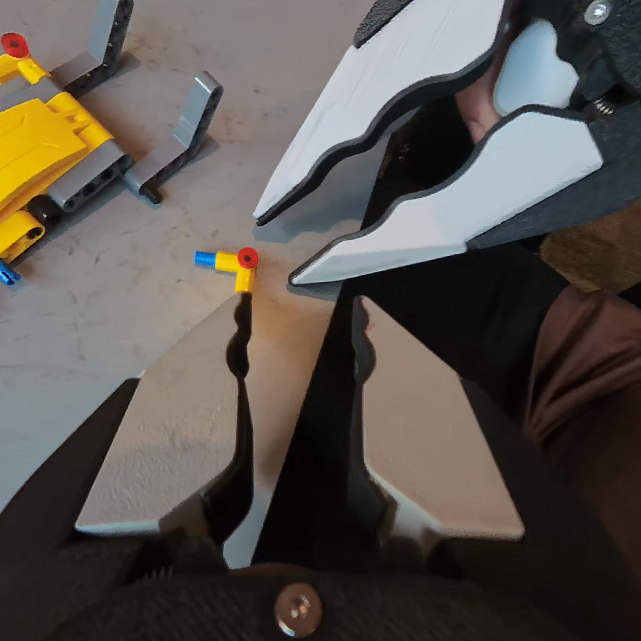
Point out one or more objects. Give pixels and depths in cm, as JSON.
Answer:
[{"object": "yellow elbow", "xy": [238, 265], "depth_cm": 14.9}]

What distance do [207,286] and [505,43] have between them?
0.131 m

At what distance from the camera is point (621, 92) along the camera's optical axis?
117 millimetres

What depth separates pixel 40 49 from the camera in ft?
0.517

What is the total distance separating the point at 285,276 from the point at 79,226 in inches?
3.16

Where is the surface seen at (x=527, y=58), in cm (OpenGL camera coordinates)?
(6.5, 8.3, -13.1)

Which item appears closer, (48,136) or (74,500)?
(74,500)

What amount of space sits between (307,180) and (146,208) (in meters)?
0.066

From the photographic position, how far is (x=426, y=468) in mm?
72

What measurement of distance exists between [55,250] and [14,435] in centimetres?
6.6

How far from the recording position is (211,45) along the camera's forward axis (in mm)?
178

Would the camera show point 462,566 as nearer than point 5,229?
Yes

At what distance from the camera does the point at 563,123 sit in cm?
11.5

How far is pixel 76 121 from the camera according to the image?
5.49 inches

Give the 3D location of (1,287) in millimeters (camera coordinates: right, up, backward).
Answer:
(-113, 12, -134)

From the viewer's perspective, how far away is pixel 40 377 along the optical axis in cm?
13.0

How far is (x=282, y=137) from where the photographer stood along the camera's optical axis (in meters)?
0.176
